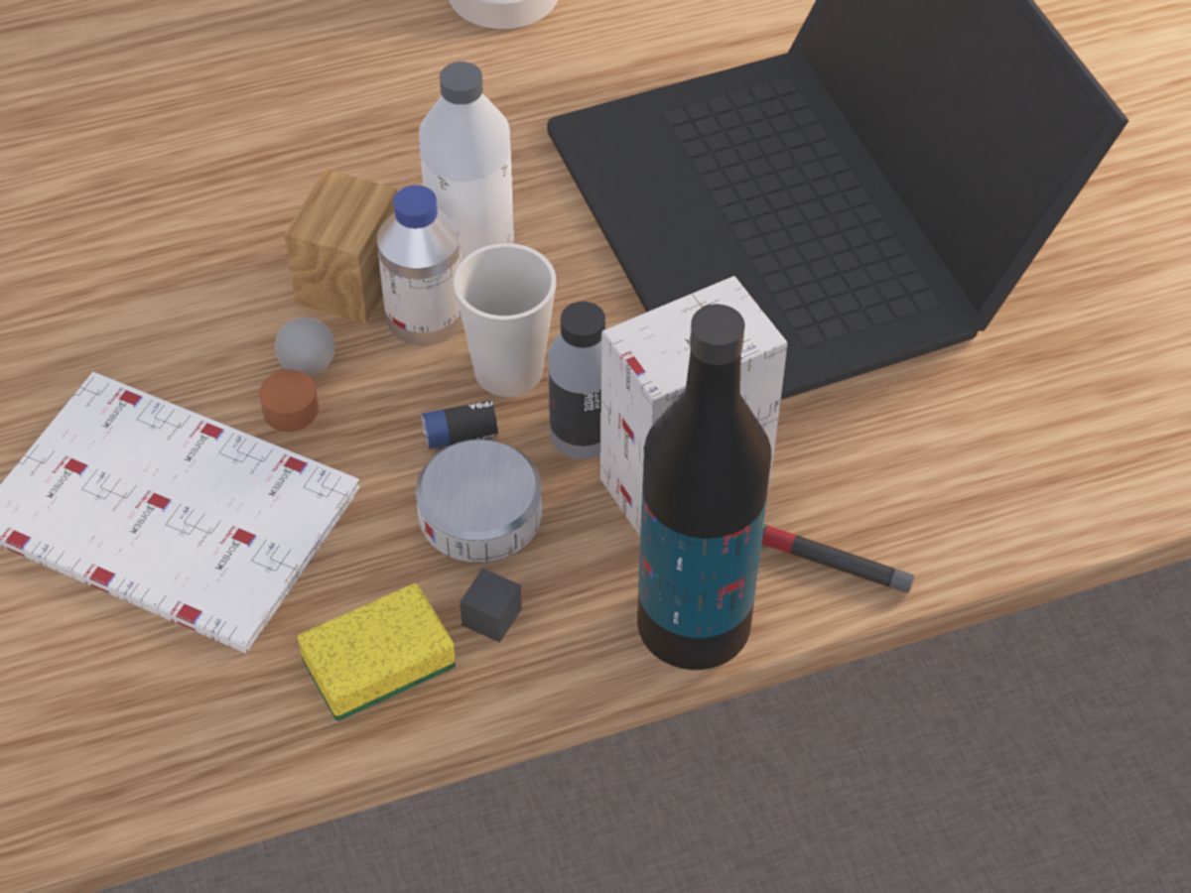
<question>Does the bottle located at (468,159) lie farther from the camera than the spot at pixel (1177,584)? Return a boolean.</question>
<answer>false</answer>
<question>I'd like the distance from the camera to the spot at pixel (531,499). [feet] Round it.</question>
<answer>around 5 feet</answer>
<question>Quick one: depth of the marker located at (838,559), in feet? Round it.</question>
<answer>around 5 feet</answer>
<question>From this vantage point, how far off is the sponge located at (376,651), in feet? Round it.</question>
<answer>around 4 feet</answer>
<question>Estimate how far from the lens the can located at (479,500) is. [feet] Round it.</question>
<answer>around 5 feet</answer>
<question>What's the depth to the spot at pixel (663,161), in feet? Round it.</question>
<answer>around 5 feet</answer>
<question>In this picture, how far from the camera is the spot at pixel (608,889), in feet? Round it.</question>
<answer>around 7 feet</answer>
